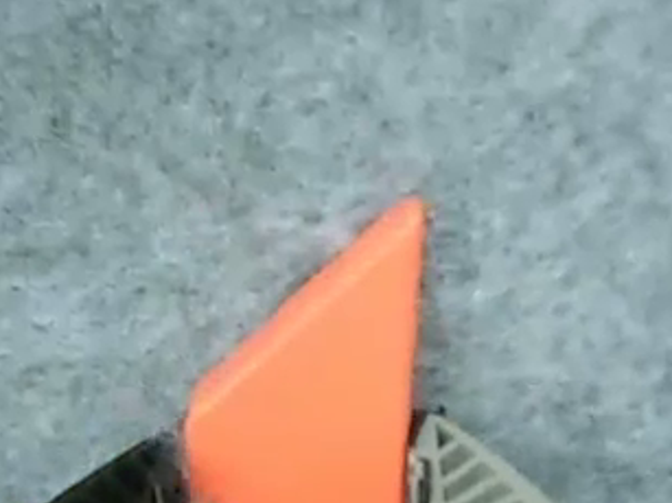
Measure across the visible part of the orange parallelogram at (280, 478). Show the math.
Physical size ≈ 2.5 cm
Opposite edges: (190, 472), (404, 488)
Size in pixels = √((404 - 190)² + (488 - 472)²) = 215 px
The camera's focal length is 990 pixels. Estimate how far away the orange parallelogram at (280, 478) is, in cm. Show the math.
Distance = focal length × physical size / size in pixels = 990 × 2.5 / 215 = 11.5 cm
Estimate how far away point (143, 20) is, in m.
0.110
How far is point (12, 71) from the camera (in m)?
0.112
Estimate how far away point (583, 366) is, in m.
0.118
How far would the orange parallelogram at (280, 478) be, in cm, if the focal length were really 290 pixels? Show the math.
Distance = focal length × physical size / size in pixels = 290 × 2.5 / 215 = 3.4 cm
